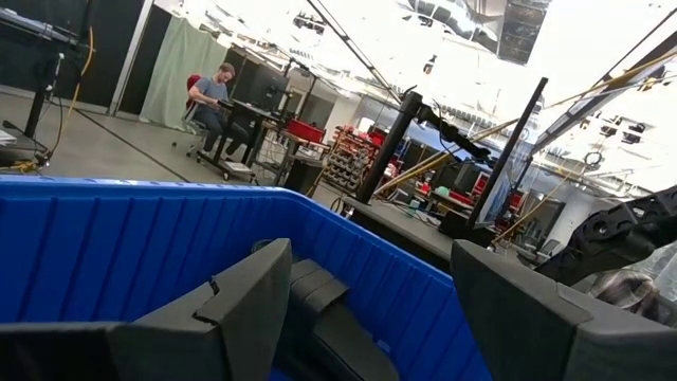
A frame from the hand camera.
Is the fingertip distance to the bin at <113, 243> shorter than 10 centimetres? (yes/no) no
